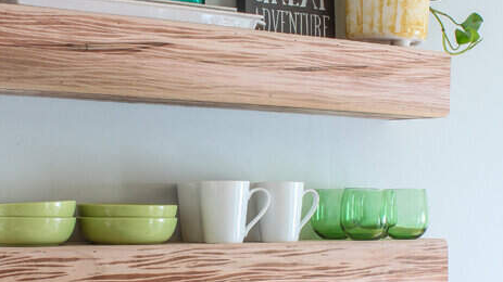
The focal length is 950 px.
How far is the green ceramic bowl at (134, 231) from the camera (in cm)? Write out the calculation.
Opposite edges: (80, 231), (175, 231)
Actual size ≈ 14.6 cm
Size in pixels = 175 − 80 = 95 px
Depth = focal length × actual size ÷ size in pixels = 950 × 14.6 ÷ 95 = 146.0 cm
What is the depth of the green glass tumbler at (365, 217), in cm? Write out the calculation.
Opposite edges: (365, 188), (365, 240)
Actual size ≈ 9.3 cm
Size in pixels = 240 − 188 = 52 px
Depth = focal length × actual size ÷ size in pixels = 950 × 9.3 ÷ 52 = 169.9 cm
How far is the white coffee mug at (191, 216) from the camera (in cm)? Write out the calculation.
Opposite edges: (188, 182), (191, 242)
Actual size ≈ 10.2 cm
Size in pixels = √((191 − 188)² + (242 − 182)²) = 60 px
Depth = focal length × actual size ÷ size in pixels = 950 × 10.2 ÷ 60 = 161.5 cm
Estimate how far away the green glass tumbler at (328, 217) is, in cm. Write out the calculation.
Opposite edges: (326, 189), (328, 240)
Actual size ≈ 9.3 cm
Size in pixels = √((328 − 326)² + (240 − 189)²) = 51 px
Depth = focal length × actual size ÷ size in pixels = 950 × 9.3 ÷ 51 = 173.2 cm
